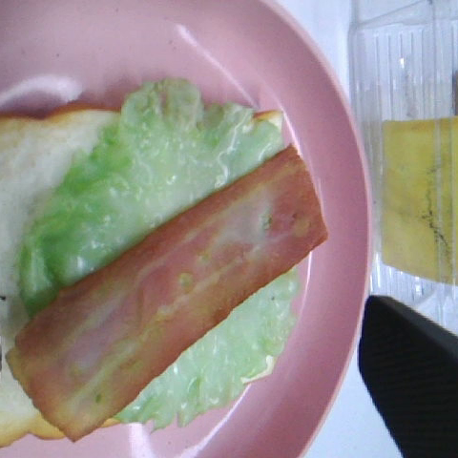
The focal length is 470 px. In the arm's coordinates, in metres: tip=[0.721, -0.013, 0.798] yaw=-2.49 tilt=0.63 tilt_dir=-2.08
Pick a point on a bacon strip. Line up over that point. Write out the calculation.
Bacon strip: at (114, 329)
Going straight down, the gripper lands at: (123, 298)
Offset right in the image ≈ -0.003 m
Offset up in the image ≈ -0.009 m
Image right, in the arm's axes = (cos(yaw), sin(yaw)) = (cos(-2.49), sin(-2.49)) = (-0.795, -0.606)
Image up, in the arm's axes = (-sin(yaw), cos(yaw)) = (0.606, -0.795)
Move = offset right × image right + offset up × image up = -0.003 × (-0.795, -0.606) + (-0.009) × (0.606, -0.795) = (-0.003, 0.009) m
Goal = tip + move = (0.721, -0.013) + (-0.003, 0.009) = (0.718, -0.004) m
Distance to move = √((-0.003)² + 0.009²) = 0.009 m
Lined up to begin with (within 0.02 m)? 0.009 < 0.02, so yes
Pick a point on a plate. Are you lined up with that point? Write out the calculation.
Plate: at (21, 56)
Going straight down, the gripper lands at: (123, 298)
Offset right in the image ≈ -0.025 m
Offset up in the image ≈ 0.072 m
Image right, in the arm's axes = (cos(yaw), sin(yaw)) = (cos(-2.49), sin(-2.49)) = (-0.795, -0.606)
Image up, in the arm's axes = (-sin(yaw), cos(yaw)) = (0.606, -0.795)
Move = offset right × image right + offset up × image up = -0.025 × (-0.795, -0.606) + 0.072 × (0.606, -0.795) = (0.064, -0.042) m
Goal = tip + move = (0.721, -0.013) + (0.064, -0.042) = (0.785, -0.055) m
Distance to move = √(0.064² + (-0.042)²) = 0.077 m
Lined up (within 0.02 m)? 0.077 ≥ 0.02, so no
